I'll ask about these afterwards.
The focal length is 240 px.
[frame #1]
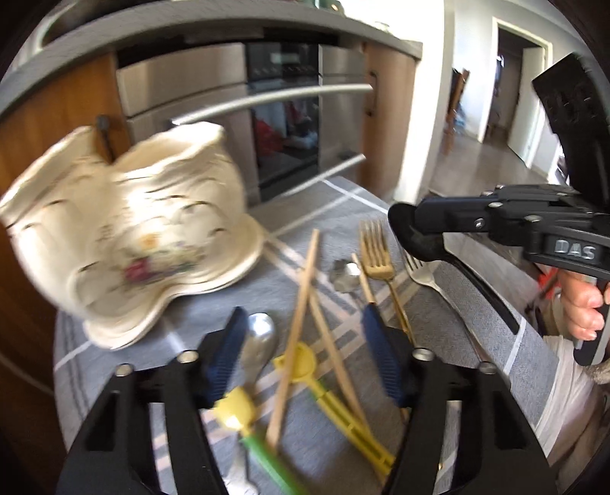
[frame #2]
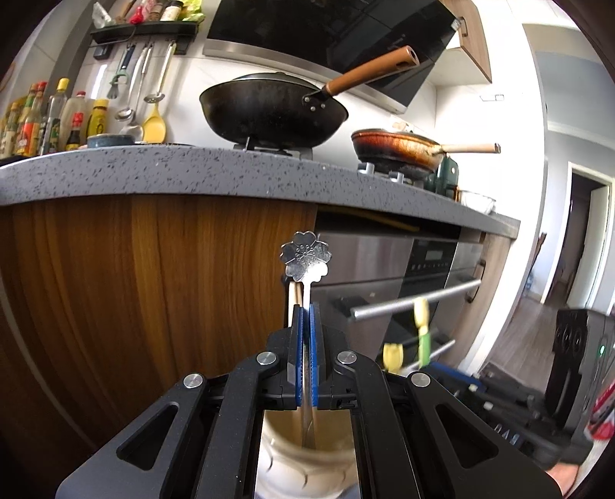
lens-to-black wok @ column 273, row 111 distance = 37.4 centimetres
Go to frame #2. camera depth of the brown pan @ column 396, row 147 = 58.2 centimetres
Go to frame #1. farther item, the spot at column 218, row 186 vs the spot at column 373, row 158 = the spot at column 373, row 158
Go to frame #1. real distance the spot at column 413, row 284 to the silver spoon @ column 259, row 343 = 13.4 centimetres
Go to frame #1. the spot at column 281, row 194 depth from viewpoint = 52.6 centimetres
